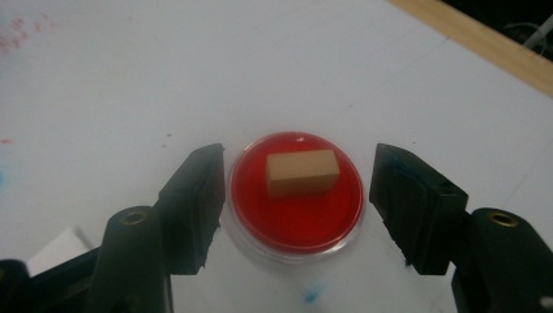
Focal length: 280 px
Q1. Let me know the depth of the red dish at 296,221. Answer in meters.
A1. 0.151 meters

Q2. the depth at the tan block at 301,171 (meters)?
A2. 0.140 meters

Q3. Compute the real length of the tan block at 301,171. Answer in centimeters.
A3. 3.7 centimeters

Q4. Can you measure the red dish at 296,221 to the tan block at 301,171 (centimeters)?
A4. 2.9 centimeters

